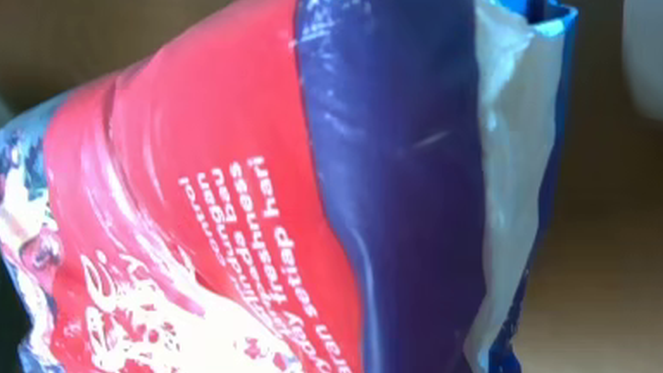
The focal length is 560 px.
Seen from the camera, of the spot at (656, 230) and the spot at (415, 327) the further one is the spot at (656, 230).
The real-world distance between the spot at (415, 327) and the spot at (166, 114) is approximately 2 in.
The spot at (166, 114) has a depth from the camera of 4 in.
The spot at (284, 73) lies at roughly 3 in from the camera.
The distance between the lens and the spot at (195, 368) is 5 in.
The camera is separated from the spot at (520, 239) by 3 in.
